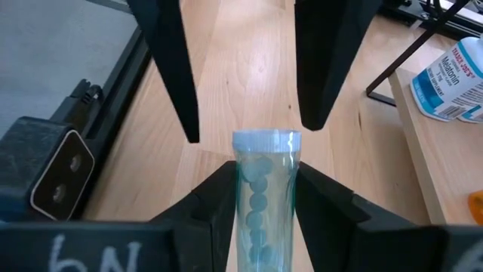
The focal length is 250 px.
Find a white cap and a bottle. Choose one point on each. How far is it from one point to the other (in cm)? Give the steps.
White cap: pixel (260, 140), depth ~ 8.7 cm
Bottle: pixel (447, 86), depth ~ 21.8 cm
Gap in the image plane ~ 18.5 cm
Depth gap = 21.8 - 8.7 = 13.1 cm
Total distance = sqrt(gap in the image plane**2 + depth gap**2) = sqrt(18.5**2 + 13.1**2) = 22.7 cm
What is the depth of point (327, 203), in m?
0.075
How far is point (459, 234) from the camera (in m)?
0.035
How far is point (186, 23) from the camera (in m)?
0.287
